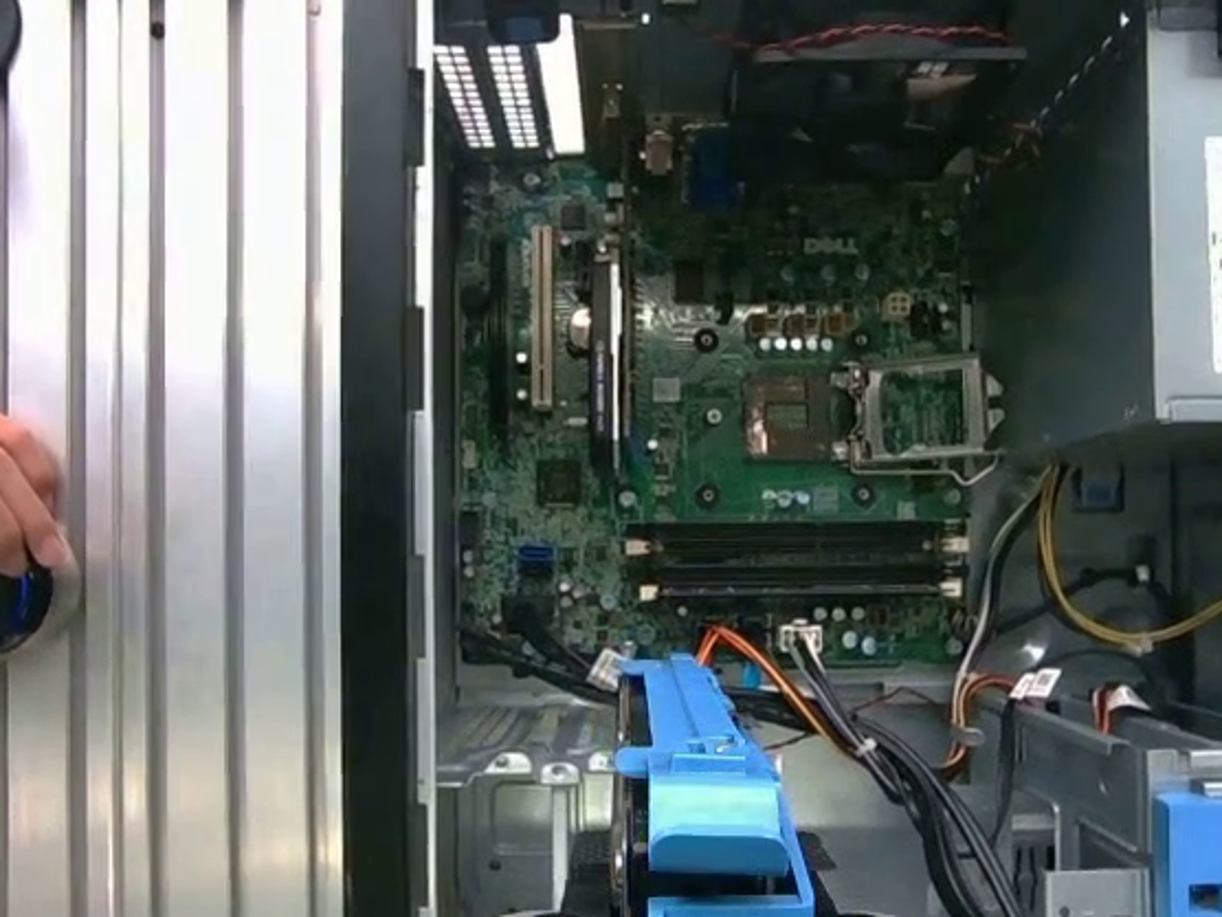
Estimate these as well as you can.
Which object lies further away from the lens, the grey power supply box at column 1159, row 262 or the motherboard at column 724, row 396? motherboard
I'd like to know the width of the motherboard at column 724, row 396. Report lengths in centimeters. 24.5
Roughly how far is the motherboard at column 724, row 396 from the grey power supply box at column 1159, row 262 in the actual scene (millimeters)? 190
